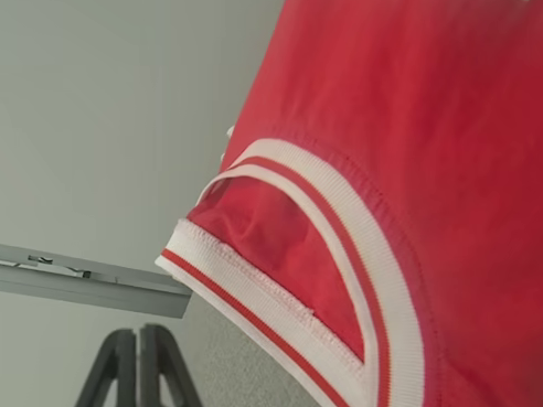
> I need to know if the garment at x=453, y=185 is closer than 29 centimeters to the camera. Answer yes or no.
yes
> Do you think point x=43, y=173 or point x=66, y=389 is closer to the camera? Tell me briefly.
Point x=43, y=173 sits closer.
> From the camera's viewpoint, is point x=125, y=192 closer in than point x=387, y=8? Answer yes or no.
no
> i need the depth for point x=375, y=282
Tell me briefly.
Looks like 17.7 centimeters.
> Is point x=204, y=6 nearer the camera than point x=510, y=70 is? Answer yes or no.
no
